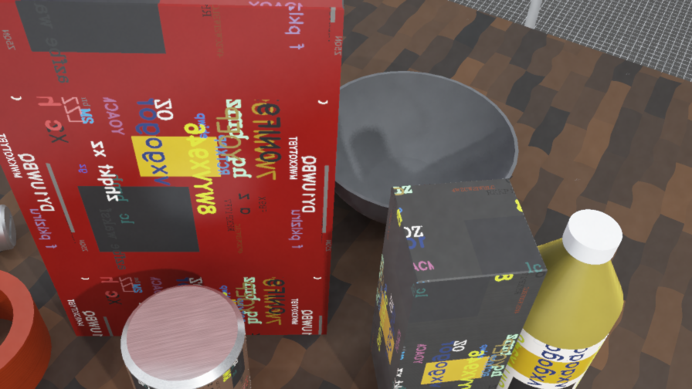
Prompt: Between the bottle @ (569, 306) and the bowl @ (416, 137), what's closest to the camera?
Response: The bottle.

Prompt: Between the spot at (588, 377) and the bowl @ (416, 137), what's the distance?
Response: 10.9 in.

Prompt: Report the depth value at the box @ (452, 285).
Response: 14.8 in.

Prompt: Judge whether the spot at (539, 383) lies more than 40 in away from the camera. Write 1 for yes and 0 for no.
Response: 0

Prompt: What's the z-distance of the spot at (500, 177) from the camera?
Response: 24.3 in.

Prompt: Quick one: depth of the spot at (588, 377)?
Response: 21.2 in.

